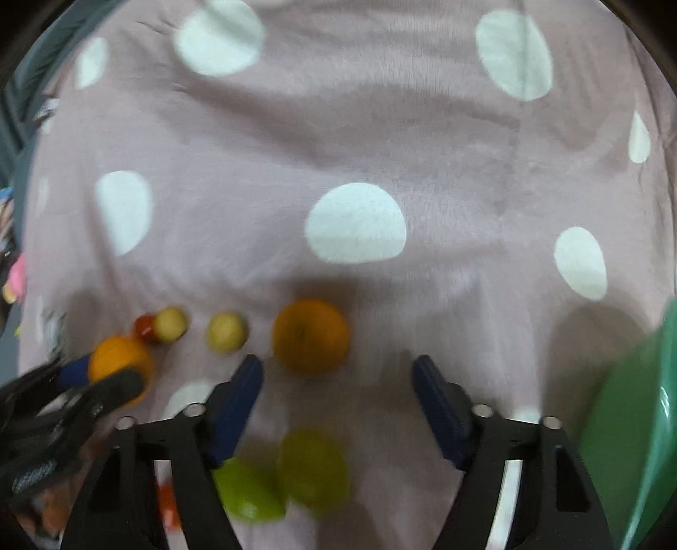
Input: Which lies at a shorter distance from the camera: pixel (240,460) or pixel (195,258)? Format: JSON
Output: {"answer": "pixel (240,460)"}
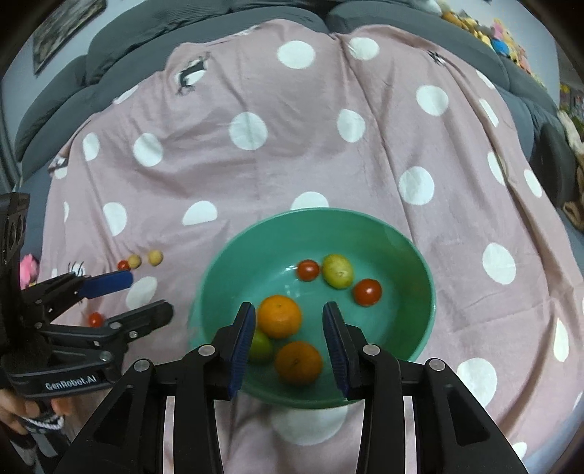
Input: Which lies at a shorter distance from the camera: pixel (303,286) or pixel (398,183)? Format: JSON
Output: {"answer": "pixel (303,286)"}
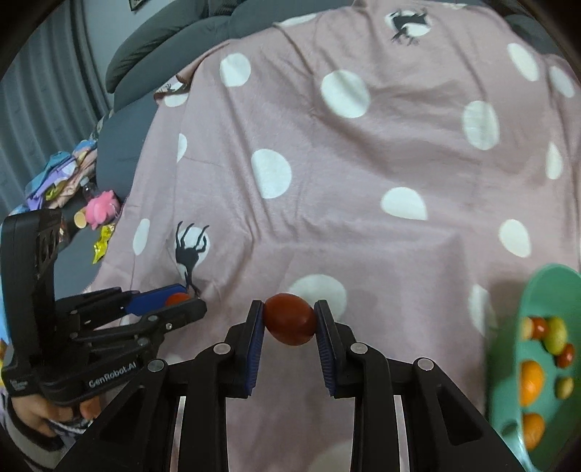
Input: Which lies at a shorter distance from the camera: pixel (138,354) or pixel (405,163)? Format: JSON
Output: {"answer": "pixel (138,354)"}
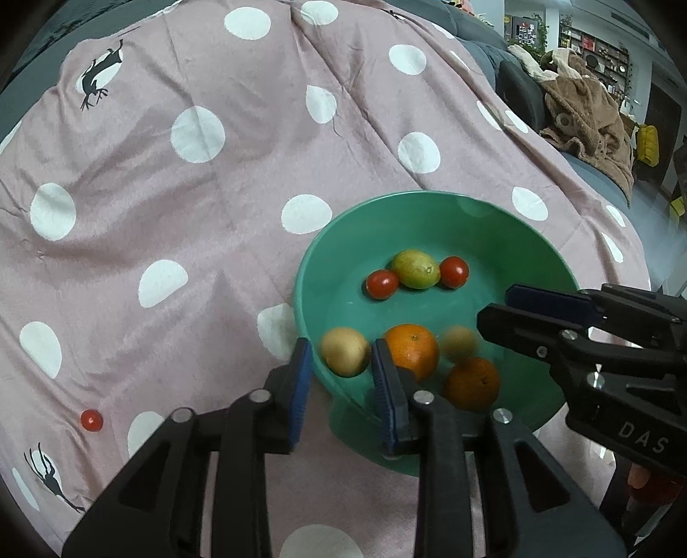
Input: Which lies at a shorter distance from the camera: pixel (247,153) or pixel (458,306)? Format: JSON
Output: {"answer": "pixel (458,306)"}
